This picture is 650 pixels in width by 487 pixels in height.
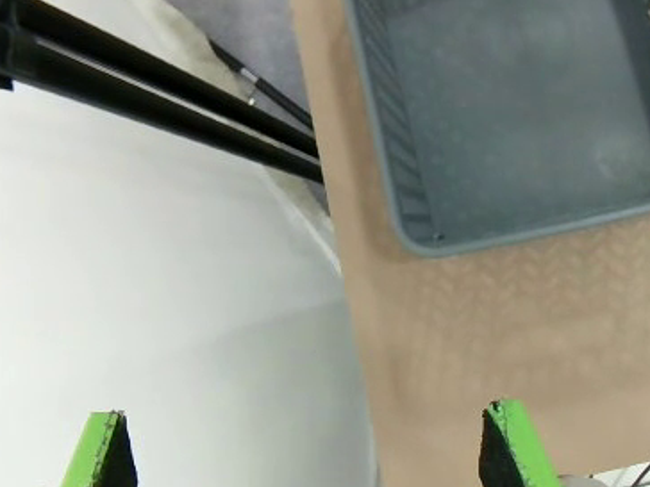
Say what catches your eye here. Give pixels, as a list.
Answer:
- basket (577, 206)

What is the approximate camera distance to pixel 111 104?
1.375 feet

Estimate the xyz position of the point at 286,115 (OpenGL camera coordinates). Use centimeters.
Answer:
(-8.9, 29.4, -146.3)

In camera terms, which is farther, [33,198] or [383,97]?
[33,198]

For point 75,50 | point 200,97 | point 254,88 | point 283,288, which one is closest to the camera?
point 75,50

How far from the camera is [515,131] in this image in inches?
18.24

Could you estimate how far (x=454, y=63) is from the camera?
47.6cm

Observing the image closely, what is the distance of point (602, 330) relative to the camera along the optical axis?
450mm

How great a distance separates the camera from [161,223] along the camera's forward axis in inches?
34.76

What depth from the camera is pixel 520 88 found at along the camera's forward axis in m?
0.46

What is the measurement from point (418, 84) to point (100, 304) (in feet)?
1.36

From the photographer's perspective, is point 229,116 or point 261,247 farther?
point 261,247

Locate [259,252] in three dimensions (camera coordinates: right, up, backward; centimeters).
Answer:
(-11.1, -1.5, -110.3)

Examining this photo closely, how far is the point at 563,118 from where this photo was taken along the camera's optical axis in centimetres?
45.3

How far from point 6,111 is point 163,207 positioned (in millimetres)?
274

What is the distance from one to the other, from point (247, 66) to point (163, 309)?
2.883 feet

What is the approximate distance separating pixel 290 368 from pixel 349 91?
1.897 ft

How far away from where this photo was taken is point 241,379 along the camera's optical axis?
855 mm
